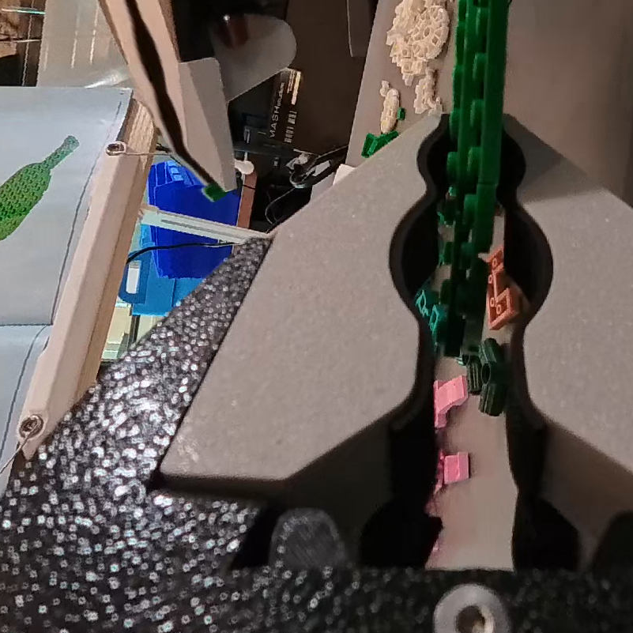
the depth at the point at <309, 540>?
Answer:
7 cm
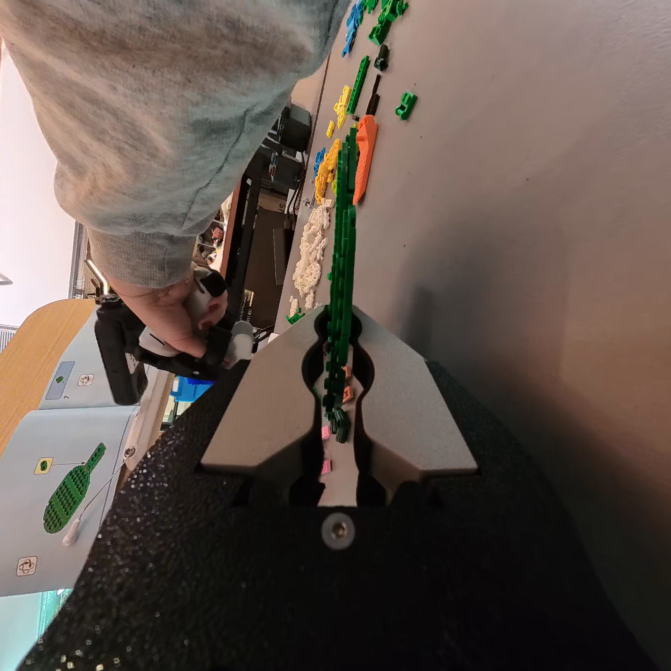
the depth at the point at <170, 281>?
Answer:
23 cm
